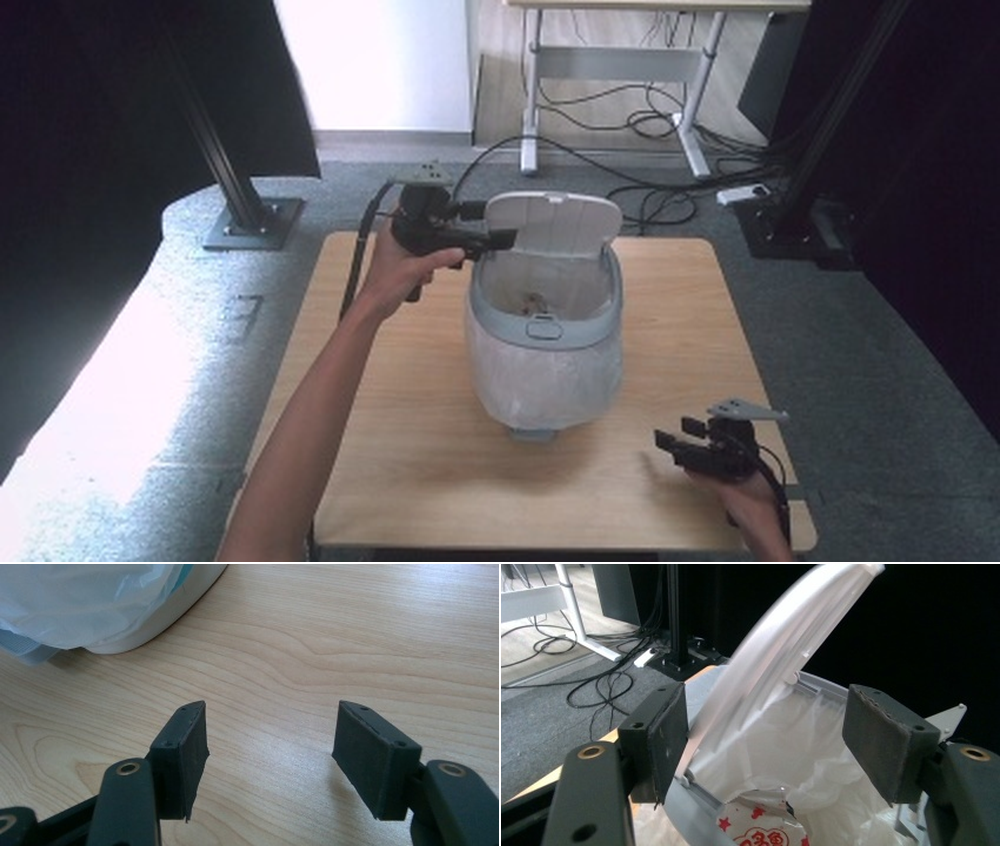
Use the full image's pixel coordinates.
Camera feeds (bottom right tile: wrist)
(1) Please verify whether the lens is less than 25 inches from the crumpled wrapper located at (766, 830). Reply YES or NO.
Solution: YES
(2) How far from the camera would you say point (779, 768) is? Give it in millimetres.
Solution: 296 millimetres
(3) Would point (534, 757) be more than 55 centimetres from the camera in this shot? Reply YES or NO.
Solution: YES
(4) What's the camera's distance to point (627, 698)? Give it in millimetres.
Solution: 1438 millimetres
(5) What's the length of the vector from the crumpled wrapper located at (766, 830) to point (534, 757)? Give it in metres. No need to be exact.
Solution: 1.25 metres
